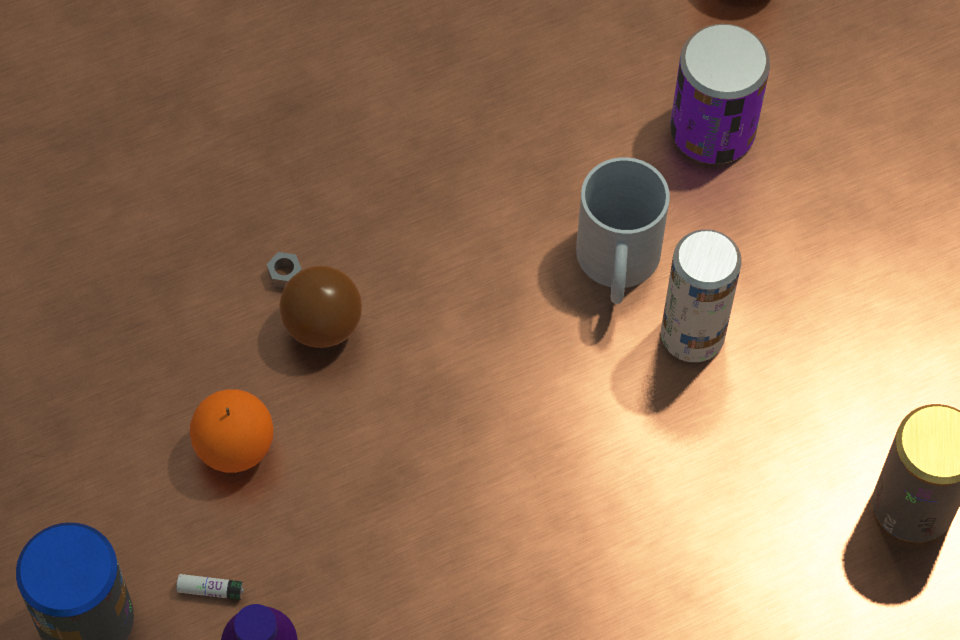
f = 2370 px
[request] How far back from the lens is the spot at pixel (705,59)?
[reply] 195 cm
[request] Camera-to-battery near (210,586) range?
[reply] 183 cm
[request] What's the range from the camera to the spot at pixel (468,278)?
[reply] 197 cm
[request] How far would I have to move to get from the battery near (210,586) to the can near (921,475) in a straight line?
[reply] 55 cm
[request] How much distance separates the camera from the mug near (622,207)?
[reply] 199 cm
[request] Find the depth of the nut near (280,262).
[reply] 197 cm
